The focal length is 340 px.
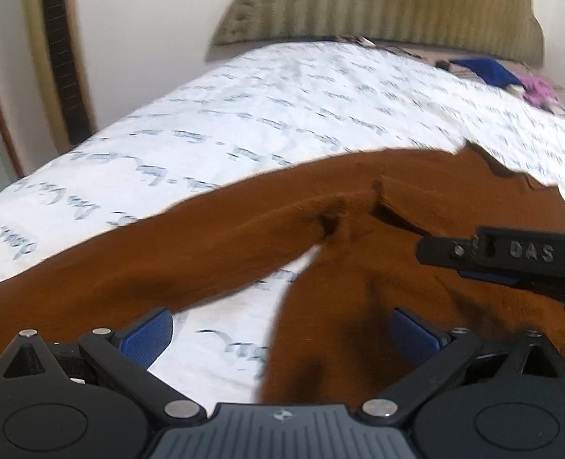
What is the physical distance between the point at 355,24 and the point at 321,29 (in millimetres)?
139

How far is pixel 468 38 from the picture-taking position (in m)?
1.213

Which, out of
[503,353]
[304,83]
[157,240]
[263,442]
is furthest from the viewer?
[304,83]

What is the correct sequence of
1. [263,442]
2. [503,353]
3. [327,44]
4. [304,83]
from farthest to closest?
[327,44] > [304,83] > [503,353] > [263,442]

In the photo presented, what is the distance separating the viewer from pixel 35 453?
0.038 m

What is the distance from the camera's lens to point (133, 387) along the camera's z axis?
6.5cm

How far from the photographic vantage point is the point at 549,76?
5.108 feet

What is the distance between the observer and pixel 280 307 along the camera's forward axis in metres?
0.214

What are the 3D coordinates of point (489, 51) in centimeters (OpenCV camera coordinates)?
(106.1, -91.1, 131.0)

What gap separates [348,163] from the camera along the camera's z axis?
0.340 m

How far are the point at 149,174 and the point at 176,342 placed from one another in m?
0.174

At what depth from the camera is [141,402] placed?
0.061 metres

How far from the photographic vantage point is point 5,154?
0.772 meters

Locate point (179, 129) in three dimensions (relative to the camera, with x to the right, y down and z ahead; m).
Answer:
(-0.116, -0.112, 0.355)

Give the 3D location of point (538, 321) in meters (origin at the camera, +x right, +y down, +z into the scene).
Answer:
(0.210, 0.076, 0.210)

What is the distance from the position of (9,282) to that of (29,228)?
0.196 feet

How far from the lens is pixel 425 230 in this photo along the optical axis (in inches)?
10.53

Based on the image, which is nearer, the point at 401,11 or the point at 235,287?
the point at 235,287

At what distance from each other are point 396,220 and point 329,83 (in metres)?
0.308

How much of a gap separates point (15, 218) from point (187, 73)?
2.861 feet

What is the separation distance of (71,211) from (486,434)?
1.016 ft

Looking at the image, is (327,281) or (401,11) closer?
(327,281)

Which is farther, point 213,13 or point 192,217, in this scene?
point 213,13
